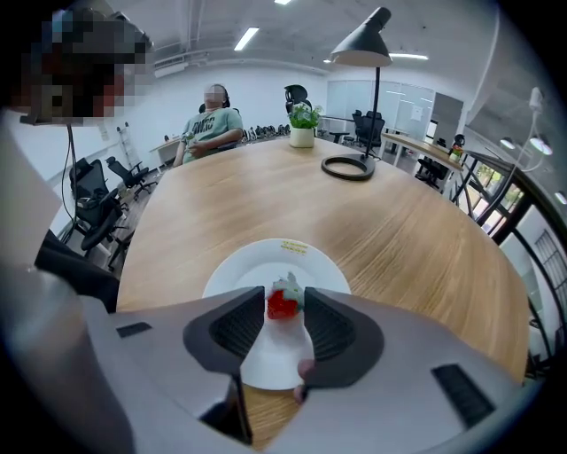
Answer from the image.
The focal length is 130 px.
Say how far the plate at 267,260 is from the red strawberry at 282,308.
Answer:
0.064 m.
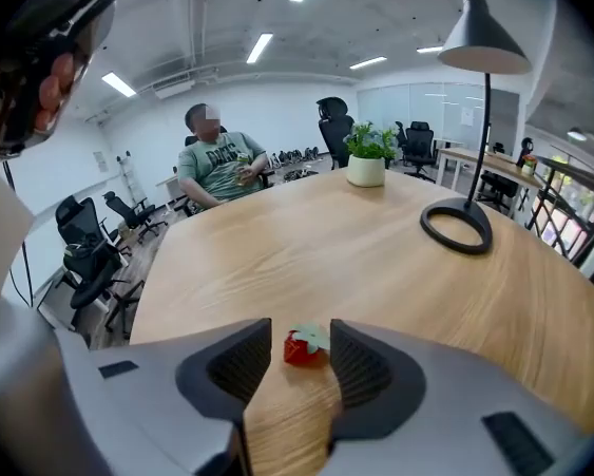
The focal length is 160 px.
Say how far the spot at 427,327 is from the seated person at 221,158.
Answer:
1.116 m.
